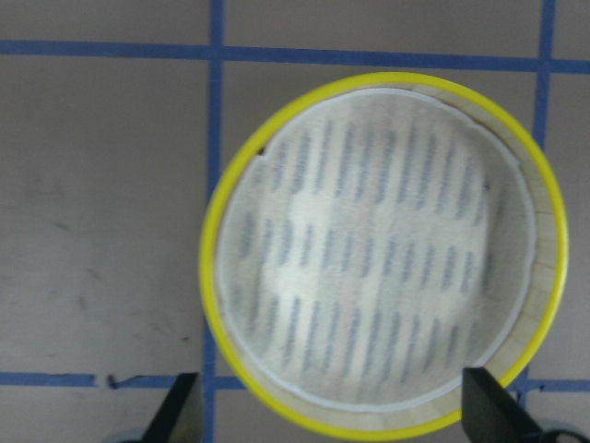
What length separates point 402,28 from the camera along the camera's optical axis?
301 mm

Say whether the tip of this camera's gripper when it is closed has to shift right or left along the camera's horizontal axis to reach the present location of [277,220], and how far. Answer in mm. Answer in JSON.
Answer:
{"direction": "left", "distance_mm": 28}

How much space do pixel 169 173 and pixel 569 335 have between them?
12.77 inches

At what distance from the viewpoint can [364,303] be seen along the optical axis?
31.0 cm

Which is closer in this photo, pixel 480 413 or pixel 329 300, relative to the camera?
pixel 480 413

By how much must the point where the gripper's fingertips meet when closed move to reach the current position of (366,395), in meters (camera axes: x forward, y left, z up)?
(0.149, -0.037, -0.068)

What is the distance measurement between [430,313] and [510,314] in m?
0.057

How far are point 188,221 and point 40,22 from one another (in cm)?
17.0

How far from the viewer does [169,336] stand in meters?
0.314

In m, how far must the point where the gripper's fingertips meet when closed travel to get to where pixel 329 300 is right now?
0.150

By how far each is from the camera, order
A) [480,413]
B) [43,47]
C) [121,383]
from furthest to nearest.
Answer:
1. [121,383]
2. [43,47]
3. [480,413]

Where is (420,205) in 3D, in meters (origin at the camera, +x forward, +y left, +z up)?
(0.310, -0.087, 0.010)

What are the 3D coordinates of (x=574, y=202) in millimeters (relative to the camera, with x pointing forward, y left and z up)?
(316, -204, 12)

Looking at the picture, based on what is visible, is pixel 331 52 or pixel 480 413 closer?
pixel 480 413

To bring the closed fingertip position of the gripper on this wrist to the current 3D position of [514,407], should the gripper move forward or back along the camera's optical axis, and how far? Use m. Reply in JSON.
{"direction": "back", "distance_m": 0.043}

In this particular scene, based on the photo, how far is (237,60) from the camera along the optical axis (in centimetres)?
29.9

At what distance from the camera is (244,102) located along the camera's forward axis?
30.2 centimetres

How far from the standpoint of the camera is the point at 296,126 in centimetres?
29.2

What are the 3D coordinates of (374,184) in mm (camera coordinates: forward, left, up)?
(305, -53, 25)

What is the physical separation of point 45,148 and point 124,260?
9.6cm

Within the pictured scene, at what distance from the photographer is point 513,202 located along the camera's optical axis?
1.014 ft

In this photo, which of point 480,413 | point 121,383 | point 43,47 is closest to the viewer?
point 480,413

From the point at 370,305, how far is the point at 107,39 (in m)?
0.264

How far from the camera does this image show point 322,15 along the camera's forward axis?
29.8 centimetres

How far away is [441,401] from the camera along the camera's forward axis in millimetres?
298

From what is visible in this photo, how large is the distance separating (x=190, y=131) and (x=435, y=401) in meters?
0.258

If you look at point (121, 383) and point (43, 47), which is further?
point (121, 383)
